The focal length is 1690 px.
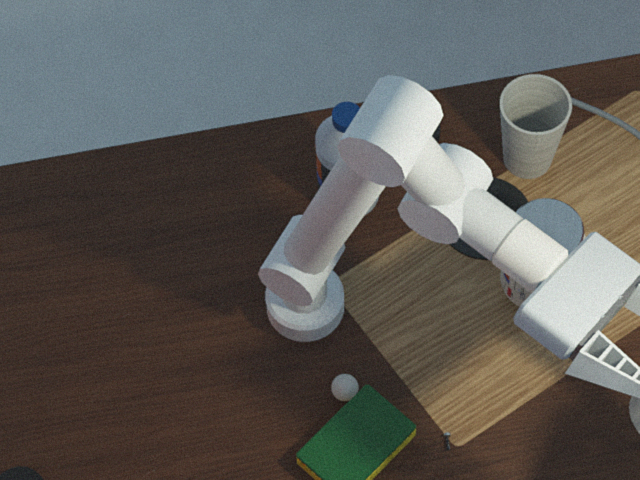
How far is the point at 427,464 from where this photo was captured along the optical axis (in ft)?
5.57

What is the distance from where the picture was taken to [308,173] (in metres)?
1.86

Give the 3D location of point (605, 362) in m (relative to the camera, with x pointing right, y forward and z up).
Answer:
(0.248, 1.466, -0.106)

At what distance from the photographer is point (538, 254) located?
1488 mm

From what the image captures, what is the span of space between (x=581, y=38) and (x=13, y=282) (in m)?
1.42

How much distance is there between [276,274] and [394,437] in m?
0.20

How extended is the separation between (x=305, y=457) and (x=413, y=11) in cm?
143.3

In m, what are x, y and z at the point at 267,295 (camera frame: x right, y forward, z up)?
(-0.055, 1.755, -0.058)

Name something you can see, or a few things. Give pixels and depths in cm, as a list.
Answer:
- sponge (357, 439): 168.7 cm
- cup (532, 114): 183.7 cm

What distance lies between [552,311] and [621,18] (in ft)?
5.20

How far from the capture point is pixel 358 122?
1365mm

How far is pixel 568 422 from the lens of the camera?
1715mm

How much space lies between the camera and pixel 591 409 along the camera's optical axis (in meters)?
1.72

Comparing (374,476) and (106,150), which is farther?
(106,150)

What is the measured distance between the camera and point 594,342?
1461 millimetres

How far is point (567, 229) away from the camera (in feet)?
5.55

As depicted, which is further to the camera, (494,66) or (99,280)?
(494,66)

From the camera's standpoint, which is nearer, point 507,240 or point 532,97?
point 507,240
